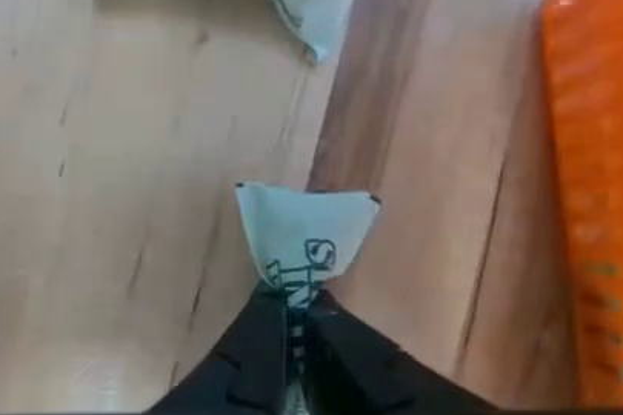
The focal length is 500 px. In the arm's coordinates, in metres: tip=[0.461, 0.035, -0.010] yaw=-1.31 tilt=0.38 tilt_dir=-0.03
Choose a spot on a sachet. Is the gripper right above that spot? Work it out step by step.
Sachet: at (293, 285)
Where the gripper would land: (291, 306)
Error right in the image ≈ -0.002 m
Error up in the image ≈ 0.006 m
Image right, in the arm's axes = (cos(yaw), sin(yaw)) = (cos(-1.31), sin(-1.31)) = (0.258, -0.966)
Image up, in the arm's axes = (-sin(yaw), cos(yaw)) = (0.966, 0.258)
Move = error right · image right + error up · image up = -0.002 · (0.258, -0.966) + 0.006 · (0.966, 0.258) = (0.005, 0.003) m
New position = tip + move = (0.461, 0.035) + (0.005, 0.003) = (0.466, 0.038) m
Distance to move = √(0.005² + 0.003²) = 0.006 m
Lined up (within 0.02 m)? 0.006 < 0.02, so yes
